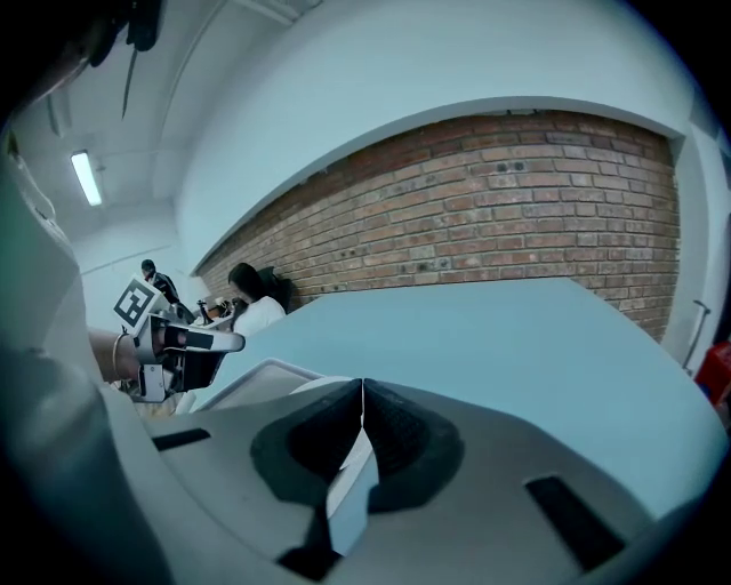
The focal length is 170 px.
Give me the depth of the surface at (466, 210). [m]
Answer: The depth is 0.599 m.
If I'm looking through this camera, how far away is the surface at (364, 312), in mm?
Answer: Looks like 617 mm.
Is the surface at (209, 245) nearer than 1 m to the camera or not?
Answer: No
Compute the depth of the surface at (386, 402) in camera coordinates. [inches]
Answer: About 3.2 in from the camera.
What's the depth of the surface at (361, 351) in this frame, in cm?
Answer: Approximately 39.1 cm.
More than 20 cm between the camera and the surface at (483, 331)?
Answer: Yes
